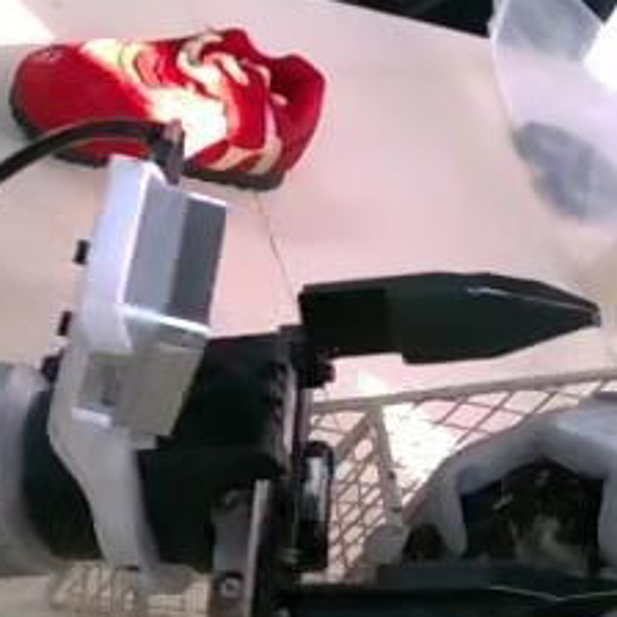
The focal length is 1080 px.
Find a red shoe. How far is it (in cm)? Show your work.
Pixel: (246, 106)
Edge pixels: (29, 56), (314, 129)
Apparent size = √((314 − 29)² + (129 − 56)²) = 294 px
Physical size ≈ 15.7 cm
Depth = focal length × physical size ÷ apparent size = 1080 × 15.7 ÷ 294 = 57.7 cm
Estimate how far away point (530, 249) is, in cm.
68.9
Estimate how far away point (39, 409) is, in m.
0.27
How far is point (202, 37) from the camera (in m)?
0.58
